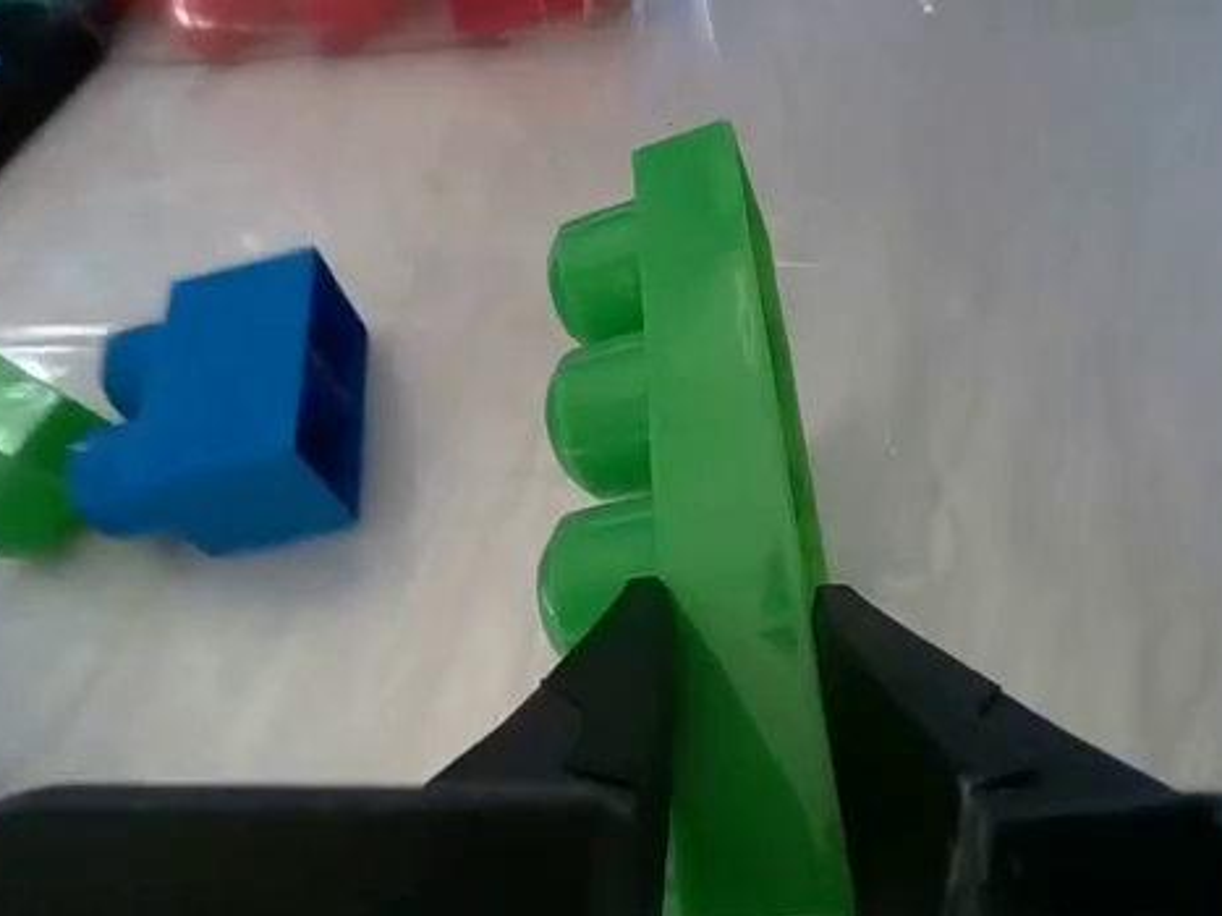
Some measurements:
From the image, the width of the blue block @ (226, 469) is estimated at 5.7 cm.
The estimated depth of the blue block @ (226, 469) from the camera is 17.5 cm.
